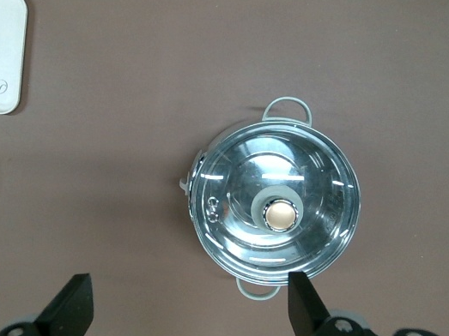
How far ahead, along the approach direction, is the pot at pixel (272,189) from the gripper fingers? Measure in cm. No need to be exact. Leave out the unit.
28
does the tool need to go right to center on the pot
Yes
